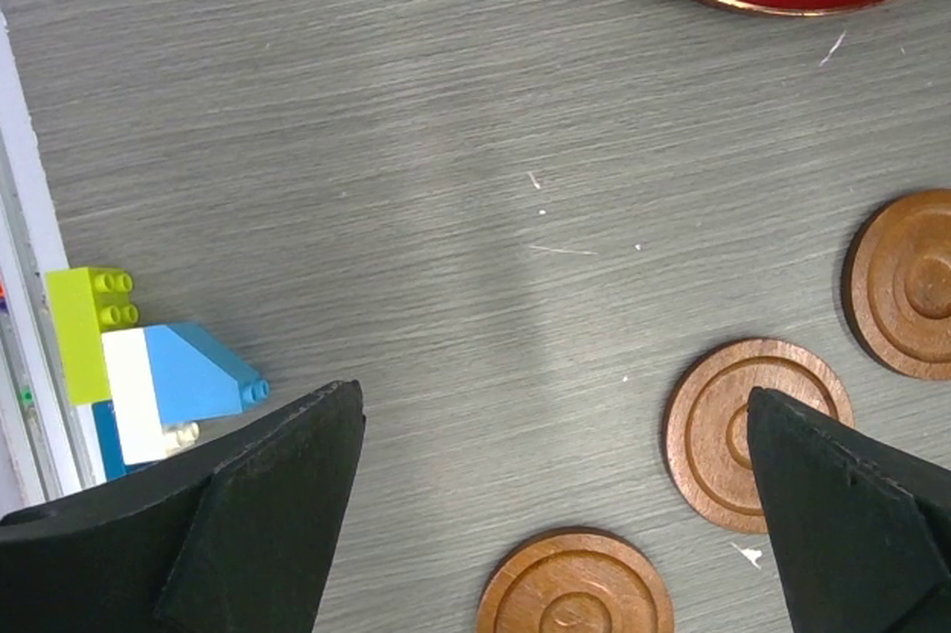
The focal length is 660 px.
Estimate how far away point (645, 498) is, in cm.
37.0
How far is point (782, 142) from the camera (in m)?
0.370
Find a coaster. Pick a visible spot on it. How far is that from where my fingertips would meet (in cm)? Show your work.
Where the fingertips would meet: pixel (553, 396), depth ≈ 14.9 cm
Coaster: pixel (938, 274), depth ≈ 37.7 cm
Forward = object depth − fingertip depth = 37.7 − 14.9 = 22.8 cm
Right of the fingertips ≈ 21.8 cm
Down from the fingertips ≈ -4.3 cm
Total distance = √(forward² + right² + down²) = √(22.8² + 21.8² + (-4.3)²) = 31.8 cm
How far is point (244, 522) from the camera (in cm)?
9.4
